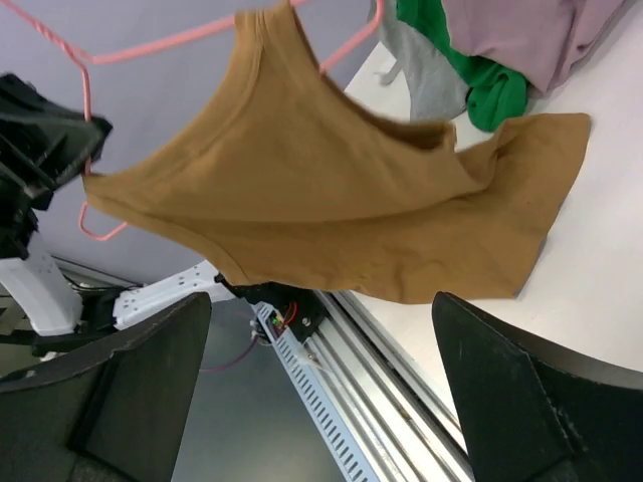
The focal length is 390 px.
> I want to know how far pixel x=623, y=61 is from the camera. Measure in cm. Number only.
45.3
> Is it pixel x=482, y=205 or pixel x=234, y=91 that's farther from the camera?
pixel x=482, y=205
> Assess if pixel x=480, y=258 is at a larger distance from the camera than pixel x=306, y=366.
nope
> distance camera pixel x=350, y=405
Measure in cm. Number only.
52.6
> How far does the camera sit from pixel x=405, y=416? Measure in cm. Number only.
47.0
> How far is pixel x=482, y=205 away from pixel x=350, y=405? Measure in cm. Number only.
31.2
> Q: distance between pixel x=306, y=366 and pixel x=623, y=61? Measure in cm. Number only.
56.9
